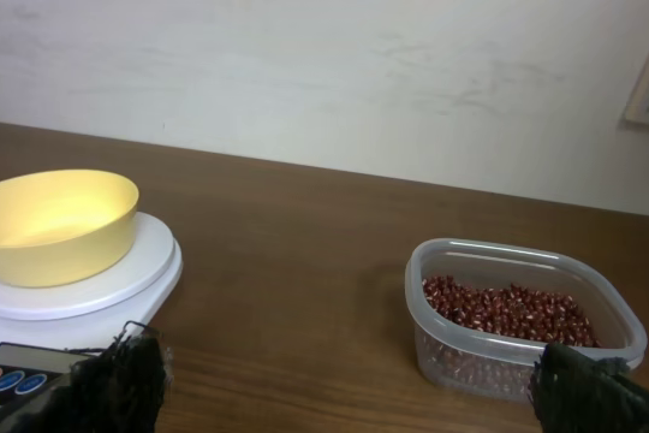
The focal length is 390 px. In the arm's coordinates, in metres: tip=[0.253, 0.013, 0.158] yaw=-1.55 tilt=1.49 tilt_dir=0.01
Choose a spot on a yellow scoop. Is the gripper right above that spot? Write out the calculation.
Yellow scoop: pixel (53, 227)
Where the gripper would land: below the image
Offset right in the image: about -0.253 m
Offset up in the image: about 0.222 m
Image right, in the arm's axes = (cos(yaw), sin(yaw)) = (cos(-1.55), sin(-1.55)) = (0.021, -1.000)
Image up, in the arm's axes = (-sin(yaw), cos(yaw)) = (1.000, 0.021)
Move = offset right * image right + offset up * image up = -0.253 * (0.021, -1.000) + 0.222 * (1.000, 0.021) = (0.217, 0.258) m
Target = tip + move = (0.253, 0.013) + (0.217, 0.258) = (0.470, 0.271) m
Length of the move = sqrt(0.217^2 + 0.258^2) = 0.337 m
Lined up (within 0.02 m)? 0.337 >= 0.02, so no
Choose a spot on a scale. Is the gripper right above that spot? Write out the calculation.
Scale: pixel (33, 322)
Where the gripper would land: below the image
Offset right in the image: about -0.213 m
Offset up in the image: about 0.133 m
Image right, in the arm's axes = (cos(yaw), sin(yaw)) = (cos(-1.55), sin(-1.55)) = (0.021, -1.000)
Image up, in the arm's axes = (-sin(yaw), cos(yaw)) = (1.000, 0.021)
Move = offset right * image right + offset up * image up = -0.213 * (0.021, -1.000) + 0.133 * (1.000, 0.021) = (0.129, 0.216) m
Target = tip + move = (0.253, 0.013) + (0.129, 0.216) = (0.382, 0.229) m
Length of the move = sqrt(0.129^2 + 0.216^2) = 0.252 m
Lined up (within 0.02 m)? 0.252 >= 0.02, so no
